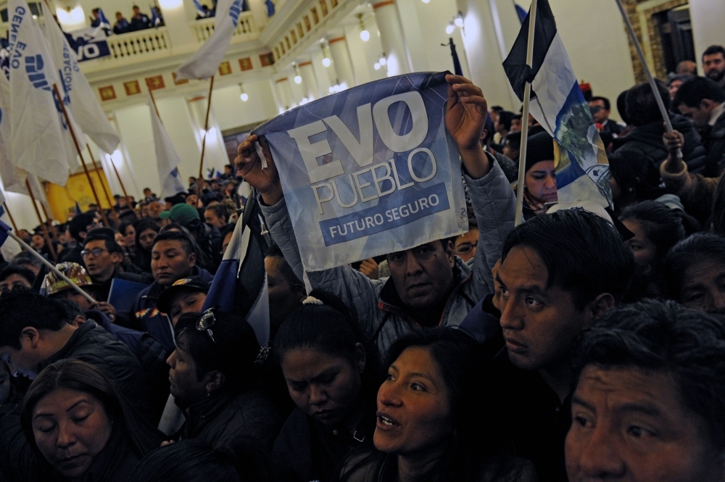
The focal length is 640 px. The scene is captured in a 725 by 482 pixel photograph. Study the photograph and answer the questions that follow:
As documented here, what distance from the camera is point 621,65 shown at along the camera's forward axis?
11164mm

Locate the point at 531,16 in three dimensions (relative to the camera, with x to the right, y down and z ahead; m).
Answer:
(0.61, -0.81, 2.29)

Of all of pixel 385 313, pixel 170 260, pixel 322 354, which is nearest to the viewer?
pixel 322 354

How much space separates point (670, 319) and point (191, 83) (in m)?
23.8

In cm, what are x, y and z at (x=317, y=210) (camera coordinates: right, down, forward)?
(-17, -11, 237)

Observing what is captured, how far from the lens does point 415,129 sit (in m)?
2.24

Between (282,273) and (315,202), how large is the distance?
58cm

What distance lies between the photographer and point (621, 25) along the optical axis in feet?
35.6

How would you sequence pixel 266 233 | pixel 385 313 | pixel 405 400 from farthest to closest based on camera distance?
pixel 266 233, pixel 385 313, pixel 405 400

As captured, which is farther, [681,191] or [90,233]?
[90,233]

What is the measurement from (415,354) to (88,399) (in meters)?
1.15

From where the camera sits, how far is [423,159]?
2.24m

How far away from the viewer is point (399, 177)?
2.29 m

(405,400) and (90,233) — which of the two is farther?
(90,233)

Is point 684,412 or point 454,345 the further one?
point 454,345

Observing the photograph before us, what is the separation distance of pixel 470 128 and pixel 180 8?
23.7m

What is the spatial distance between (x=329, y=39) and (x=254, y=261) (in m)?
15.7

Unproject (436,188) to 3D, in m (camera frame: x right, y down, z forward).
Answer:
(0.26, -0.19, 2.23)

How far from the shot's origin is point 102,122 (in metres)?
6.98

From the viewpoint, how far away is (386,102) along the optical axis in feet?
7.48

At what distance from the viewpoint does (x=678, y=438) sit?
3.29ft

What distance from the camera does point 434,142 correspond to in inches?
87.3

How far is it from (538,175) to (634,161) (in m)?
0.64
